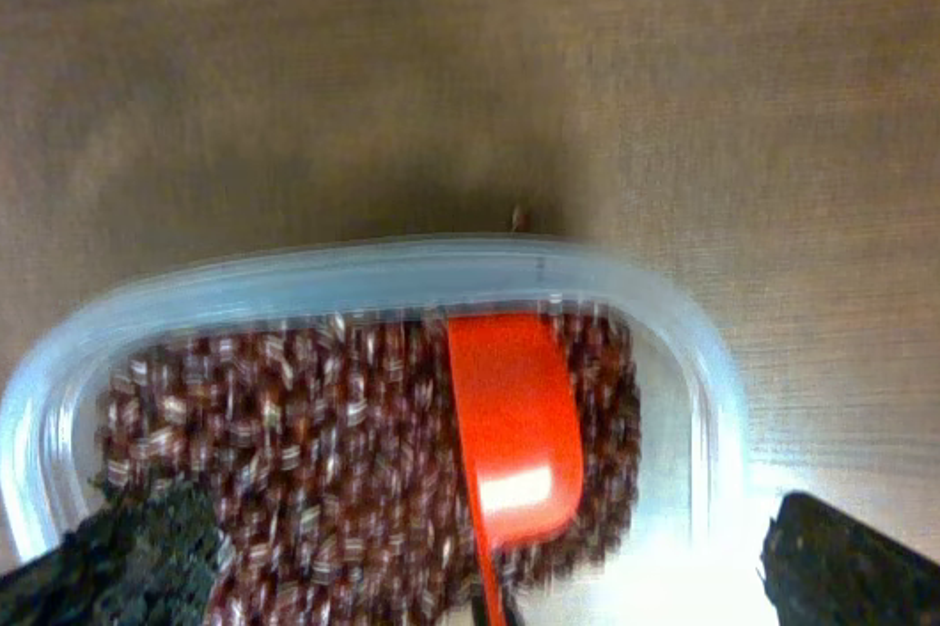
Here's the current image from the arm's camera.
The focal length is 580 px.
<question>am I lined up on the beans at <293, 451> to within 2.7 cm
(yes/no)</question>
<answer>no</answer>
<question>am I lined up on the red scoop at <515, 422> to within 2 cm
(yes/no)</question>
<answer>yes</answer>
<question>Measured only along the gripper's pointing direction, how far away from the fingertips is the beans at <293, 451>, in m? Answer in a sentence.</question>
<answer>The approach-axis offset between the TCP and the beans at <293, 451> is 0.042 m.</answer>
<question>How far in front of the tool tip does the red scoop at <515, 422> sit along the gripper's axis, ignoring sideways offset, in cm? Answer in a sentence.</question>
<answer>In the pointing direction, the distance still to close between the jaws and the red scoop at <515, 422> is 3.7 cm.</answer>
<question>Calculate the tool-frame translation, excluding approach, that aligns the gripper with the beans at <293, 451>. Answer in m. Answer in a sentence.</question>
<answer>The in-plane displacement from the gripper axis to the beans at <293, 451> amounts to 0.051 m left and 0.021 m down.</answer>
